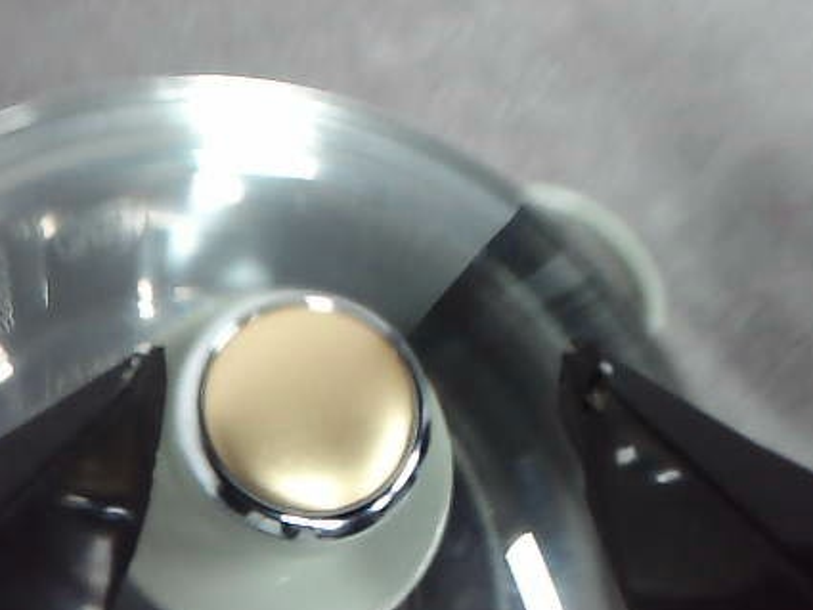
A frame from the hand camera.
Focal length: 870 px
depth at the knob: 15.7 centimetres
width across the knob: 4.0 centimetres
